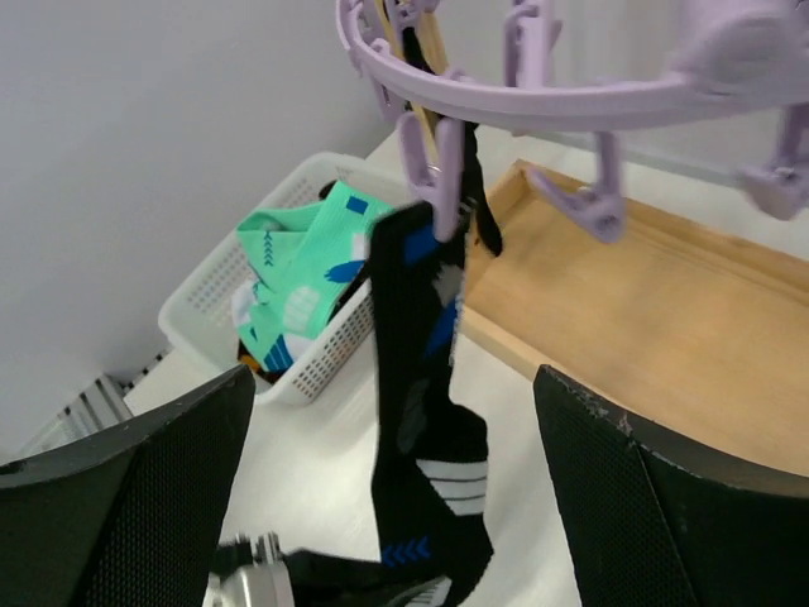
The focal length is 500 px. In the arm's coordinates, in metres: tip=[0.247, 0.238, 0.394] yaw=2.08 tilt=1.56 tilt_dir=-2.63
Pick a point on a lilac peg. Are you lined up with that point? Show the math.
Lilac peg: at (431, 177)
Going straight down, the gripper lands at: (537, 593)
Offset right in the image ~ 0.011 m, ignoring height (the point only appears left of the landing spot because of the viewpoint)
Offset up in the image ~ 0.119 m
Image right, in the arm's axes = (cos(yaw), sin(yaw)) = (cos(2.08), sin(2.08)) = (-0.487, 0.873)
Image up, in the arm's axes = (-sin(yaw), cos(yaw)) = (-0.873, -0.487)
Move = offset right * image right + offset up * image up = 0.011 * (-0.487, 0.873) + 0.119 * (-0.873, -0.487) = (-0.109, -0.048) m
New position = tip + move = (0.247, 0.238) + (-0.109, -0.048) = (0.138, 0.190) m
Length of the move = sqrt((-0.109)**2 + (-0.048)**2) = 0.119 m
Lined up (within 0.02 m)? 0.119 >= 0.02, so no
